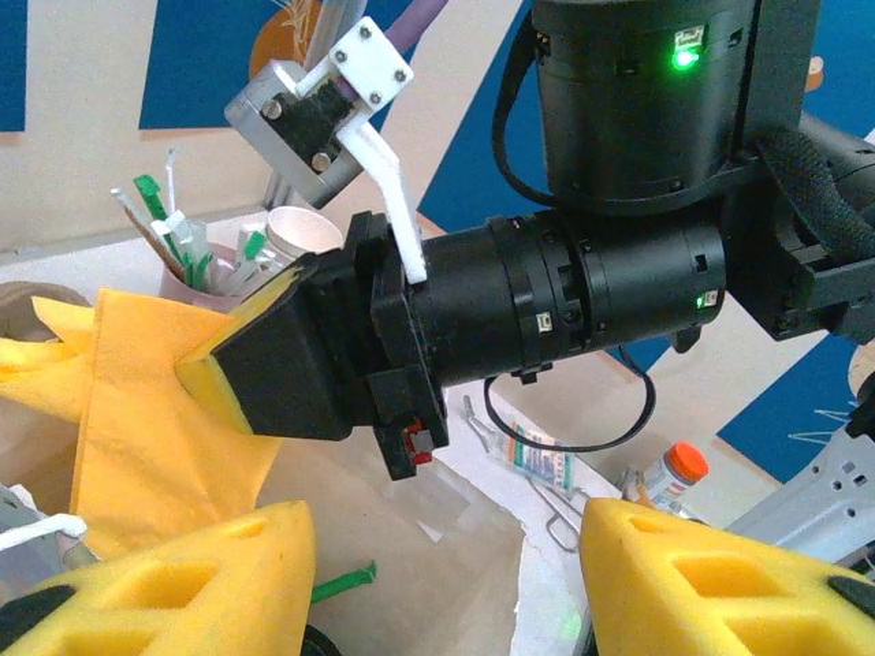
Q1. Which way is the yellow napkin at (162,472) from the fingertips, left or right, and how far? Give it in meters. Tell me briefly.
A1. Should be 0.113 metres to the left.

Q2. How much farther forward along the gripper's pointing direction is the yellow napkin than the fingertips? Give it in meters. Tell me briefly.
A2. Roughly 0.098 metres.

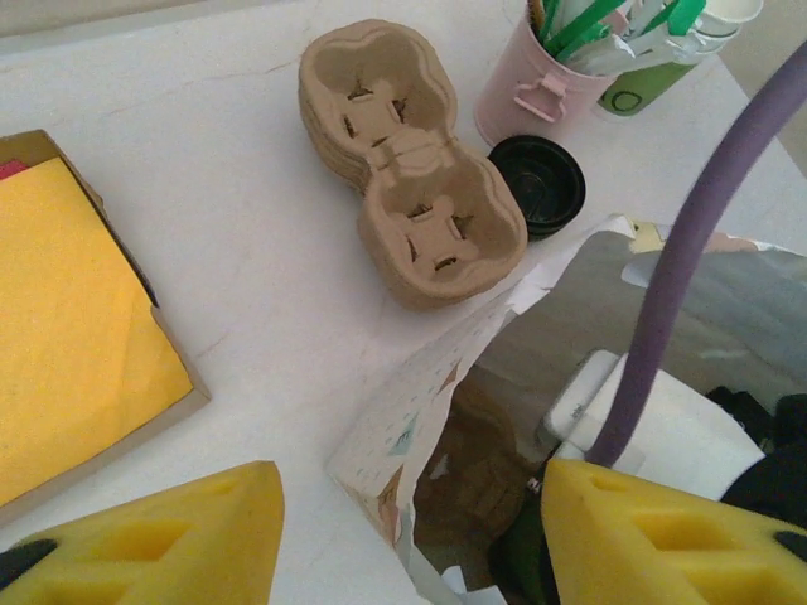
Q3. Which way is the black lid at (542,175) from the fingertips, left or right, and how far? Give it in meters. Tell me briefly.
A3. Should be 0.118 metres to the right.

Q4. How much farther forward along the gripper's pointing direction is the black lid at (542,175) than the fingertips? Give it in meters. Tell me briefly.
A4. Roughly 0.375 metres.

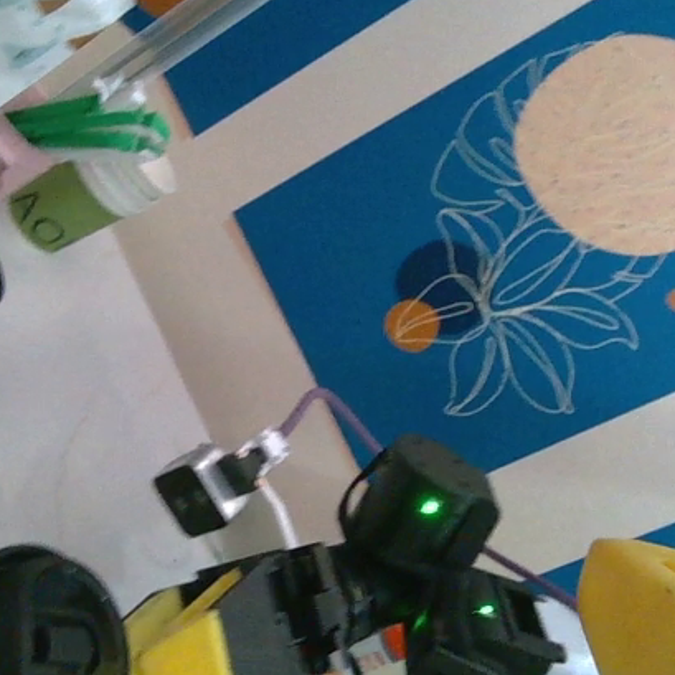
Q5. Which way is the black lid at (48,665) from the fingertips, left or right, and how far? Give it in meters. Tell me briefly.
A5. Should be 0.077 metres to the left.

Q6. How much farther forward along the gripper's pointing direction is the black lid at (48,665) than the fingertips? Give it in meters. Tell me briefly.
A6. Roughly 0.083 metres.

